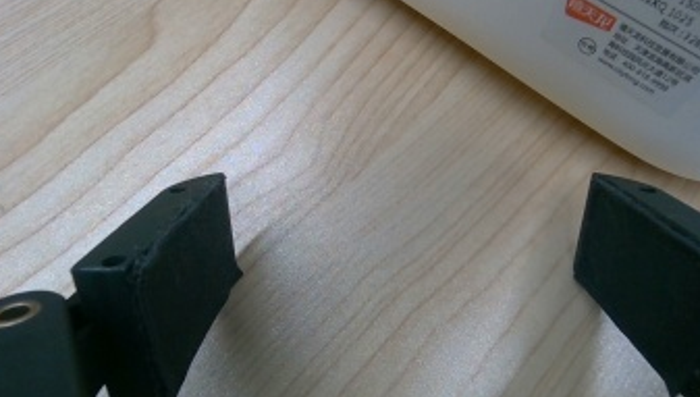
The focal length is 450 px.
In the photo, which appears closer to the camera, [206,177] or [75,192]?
[206,177]

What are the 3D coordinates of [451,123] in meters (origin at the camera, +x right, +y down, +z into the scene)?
(0.028, -0.020, 0.123)

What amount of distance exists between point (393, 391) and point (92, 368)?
0.057 m

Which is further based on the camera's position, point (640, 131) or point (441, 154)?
point (441, 154)

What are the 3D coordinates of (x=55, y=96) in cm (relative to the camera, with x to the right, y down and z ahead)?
(-8.2, -2.8, 13.2)

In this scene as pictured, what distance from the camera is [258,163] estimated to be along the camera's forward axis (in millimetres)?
121

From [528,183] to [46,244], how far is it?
12.1 cm

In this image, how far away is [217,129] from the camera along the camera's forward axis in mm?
126

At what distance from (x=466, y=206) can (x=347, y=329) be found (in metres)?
0.042

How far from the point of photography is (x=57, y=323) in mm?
61

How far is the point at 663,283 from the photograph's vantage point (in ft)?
0.235

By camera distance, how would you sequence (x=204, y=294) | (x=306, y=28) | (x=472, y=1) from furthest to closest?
(x=306, y=28), (x=472, y=1), (x=204, y=294)

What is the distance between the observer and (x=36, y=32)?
0.143m

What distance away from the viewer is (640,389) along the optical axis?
92 mm

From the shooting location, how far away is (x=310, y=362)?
0.322ft

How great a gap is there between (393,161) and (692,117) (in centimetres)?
6.6

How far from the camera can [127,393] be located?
0.069 meters

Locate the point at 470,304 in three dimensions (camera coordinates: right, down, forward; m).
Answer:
(0.028, 0.025, 0.102)

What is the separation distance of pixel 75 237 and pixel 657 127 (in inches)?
5.37

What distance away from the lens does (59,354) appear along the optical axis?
2.20 inches

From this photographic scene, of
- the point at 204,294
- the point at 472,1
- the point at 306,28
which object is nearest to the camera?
the point at 204,294

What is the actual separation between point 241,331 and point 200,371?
0.012 meters
